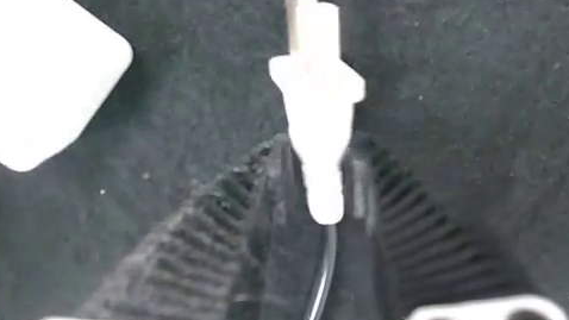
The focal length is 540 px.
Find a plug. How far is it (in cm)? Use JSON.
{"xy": [316, 104], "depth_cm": 11.3}
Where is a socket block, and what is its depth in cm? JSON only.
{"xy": [26, 79], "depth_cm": 10.0}
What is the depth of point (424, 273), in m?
0.087
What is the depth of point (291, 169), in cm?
12.2
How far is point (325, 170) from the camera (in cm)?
12.1
